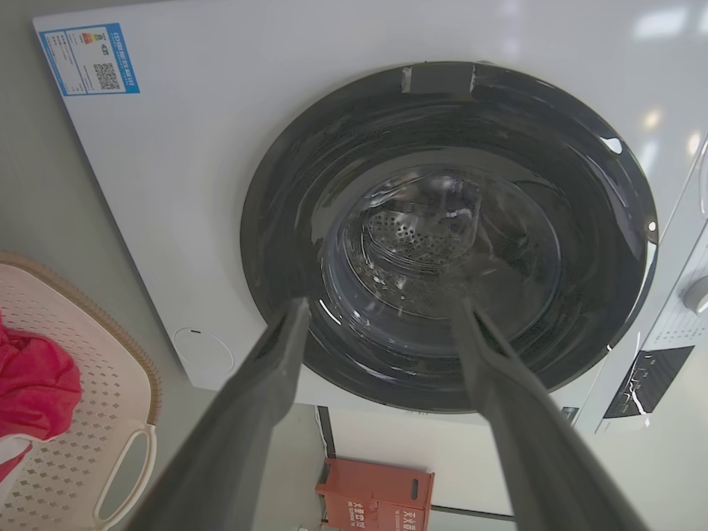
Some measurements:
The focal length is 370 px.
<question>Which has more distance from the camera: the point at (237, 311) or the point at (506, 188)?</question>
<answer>The point at (237, 311).</answer>
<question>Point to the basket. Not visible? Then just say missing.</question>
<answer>(121, 349)</answer>
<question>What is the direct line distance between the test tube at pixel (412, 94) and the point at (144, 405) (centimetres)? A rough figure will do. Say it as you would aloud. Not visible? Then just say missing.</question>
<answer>missing</answer>
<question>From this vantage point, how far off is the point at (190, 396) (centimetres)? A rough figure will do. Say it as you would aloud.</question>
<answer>Seventy-six centimetres.</answer>
